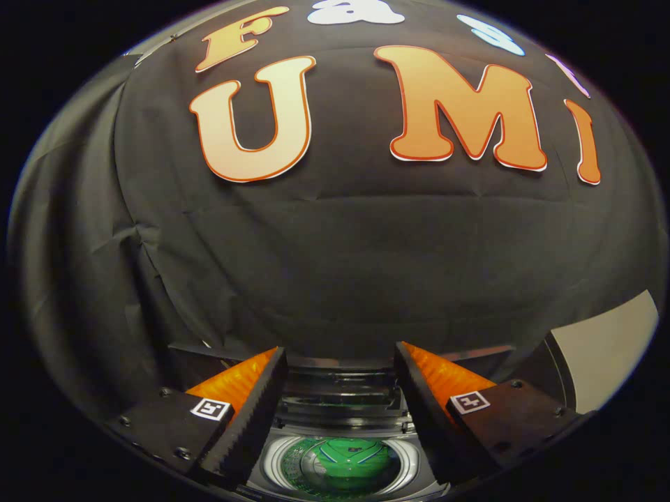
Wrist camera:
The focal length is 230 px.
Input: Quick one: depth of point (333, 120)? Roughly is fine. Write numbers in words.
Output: Thirty-five centimetres.
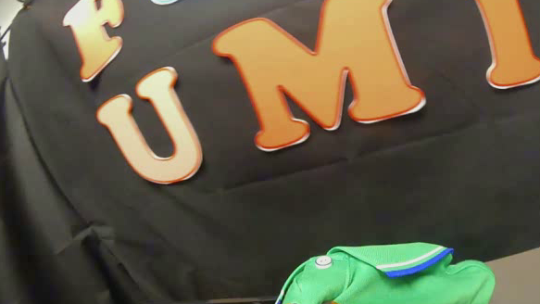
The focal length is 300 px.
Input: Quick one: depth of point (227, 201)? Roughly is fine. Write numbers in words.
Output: Seventy-four centimetres.
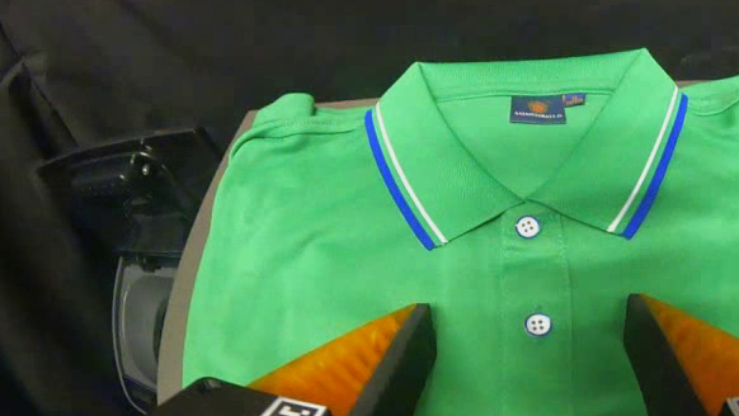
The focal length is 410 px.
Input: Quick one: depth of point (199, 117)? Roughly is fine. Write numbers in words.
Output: Eighty centimetres.
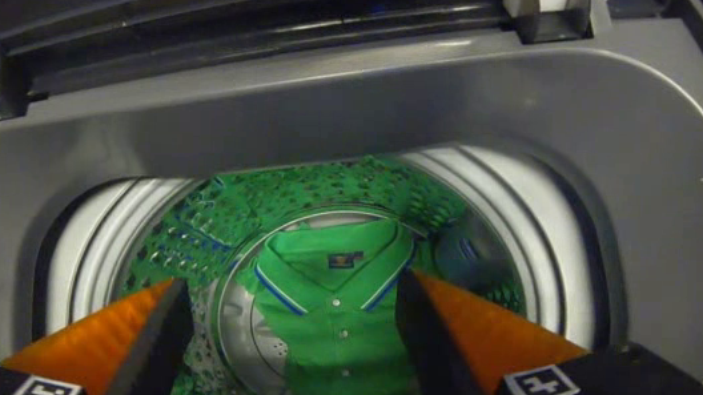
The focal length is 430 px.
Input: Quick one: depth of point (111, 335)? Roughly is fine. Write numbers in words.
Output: Eleven centimetres.
